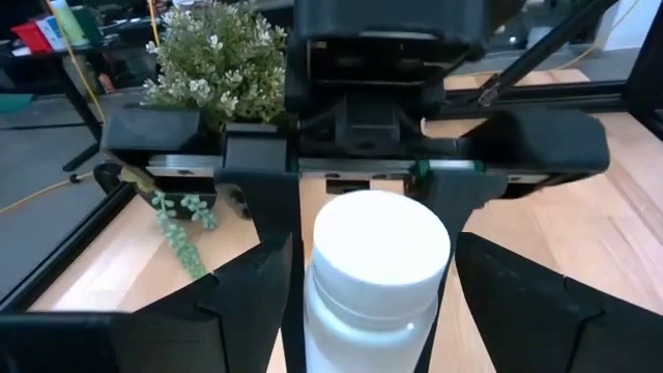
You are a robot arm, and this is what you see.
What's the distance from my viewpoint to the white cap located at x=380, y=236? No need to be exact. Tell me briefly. Its depth is about 9 centimetres.
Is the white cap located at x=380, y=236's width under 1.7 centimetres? No
